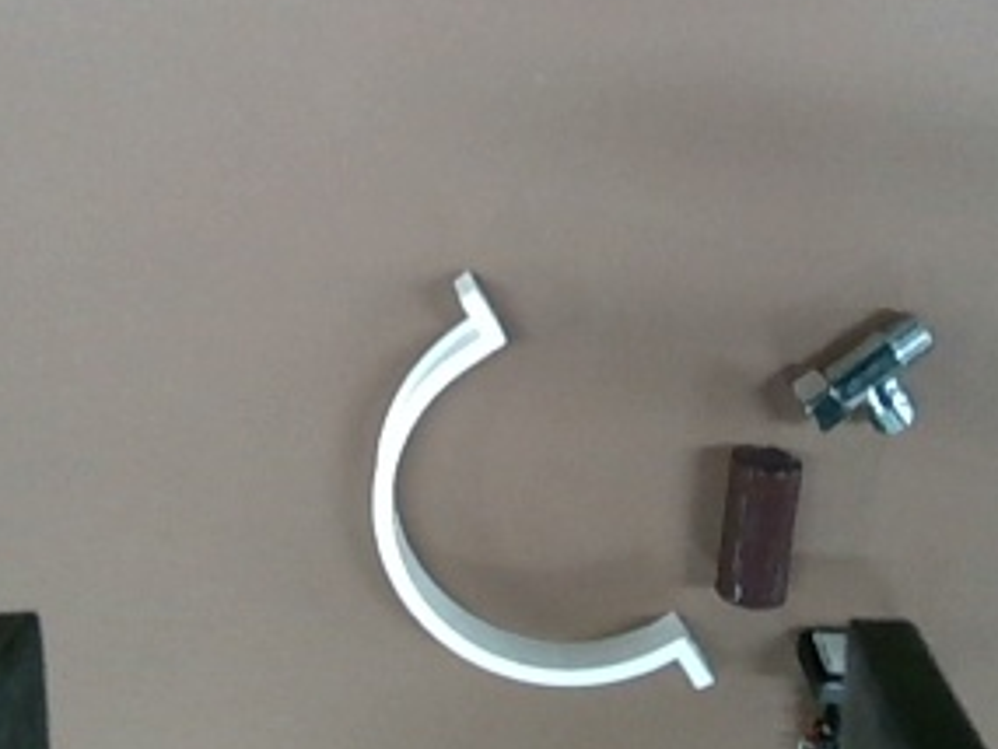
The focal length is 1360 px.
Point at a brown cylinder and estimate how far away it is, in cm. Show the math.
Location: (758, 523)
Endpoints: (749, 607), (766, 446)
Size in pixels = √((766 − 749)² + (607 − 446)²) = 162 px
Real size ≈ 6.7 cm
Depth = focal length × real size ÷ size in pixels = 1360 × 6.7 ÷ 162 = 56.2 cm
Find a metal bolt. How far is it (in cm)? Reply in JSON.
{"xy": [863, 376], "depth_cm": 54.8}
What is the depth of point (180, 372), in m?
0.545
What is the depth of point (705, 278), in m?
0.554
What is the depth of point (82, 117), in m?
0.523
